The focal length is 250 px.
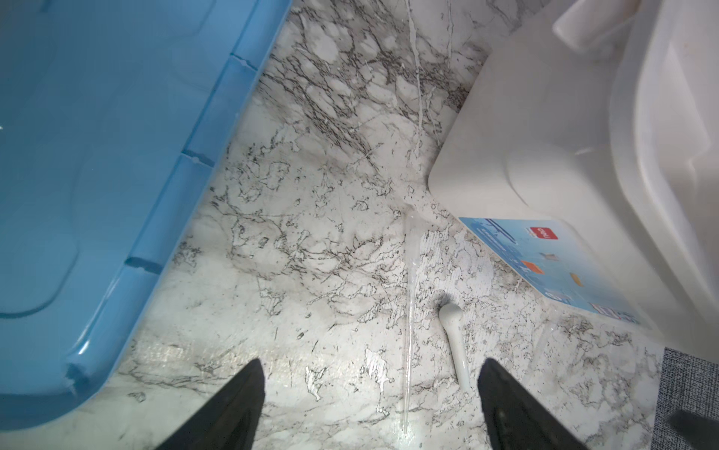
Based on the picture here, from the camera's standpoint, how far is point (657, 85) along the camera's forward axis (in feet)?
0.324

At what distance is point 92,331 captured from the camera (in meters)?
0.156

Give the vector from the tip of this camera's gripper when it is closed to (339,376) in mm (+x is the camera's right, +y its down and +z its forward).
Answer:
(-27, 72, 134)

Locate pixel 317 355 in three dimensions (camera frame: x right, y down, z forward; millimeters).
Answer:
(-46, 102, 220)

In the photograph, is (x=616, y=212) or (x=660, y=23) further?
(x=616, y=212)

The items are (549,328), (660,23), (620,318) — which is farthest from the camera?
(549,328)

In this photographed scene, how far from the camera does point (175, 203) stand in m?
0.171

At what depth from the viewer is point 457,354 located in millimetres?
272

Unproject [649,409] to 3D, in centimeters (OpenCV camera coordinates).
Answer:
(56.8, 33.8, 50.7)

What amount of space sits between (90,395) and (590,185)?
0.978ft

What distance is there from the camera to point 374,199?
9.45 inches

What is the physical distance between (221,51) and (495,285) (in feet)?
1.136

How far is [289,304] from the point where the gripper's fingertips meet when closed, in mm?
133

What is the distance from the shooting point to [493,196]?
0.627 feet

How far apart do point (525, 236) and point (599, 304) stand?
0.396 feet

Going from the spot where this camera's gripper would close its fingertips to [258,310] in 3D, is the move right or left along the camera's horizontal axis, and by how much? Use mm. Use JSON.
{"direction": "left", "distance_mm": 87}

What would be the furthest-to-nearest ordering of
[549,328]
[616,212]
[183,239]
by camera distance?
[549,328], [183,239], [616,212]

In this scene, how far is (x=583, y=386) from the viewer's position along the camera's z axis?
39.8 centimetres

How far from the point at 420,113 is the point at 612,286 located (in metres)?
0.220

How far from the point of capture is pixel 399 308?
25.4 centimetres

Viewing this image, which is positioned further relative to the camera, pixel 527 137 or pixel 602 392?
pixel 602 392

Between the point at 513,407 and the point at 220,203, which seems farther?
the point at 220,203

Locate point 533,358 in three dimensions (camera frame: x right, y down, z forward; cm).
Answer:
(22.3, 16.2, 34.4)

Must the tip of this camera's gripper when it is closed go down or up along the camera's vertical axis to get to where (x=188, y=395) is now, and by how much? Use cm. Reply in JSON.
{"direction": "down", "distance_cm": 6.0}

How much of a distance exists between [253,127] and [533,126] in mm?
196

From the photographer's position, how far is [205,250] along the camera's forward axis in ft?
0.603

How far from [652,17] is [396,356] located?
0.873 feet
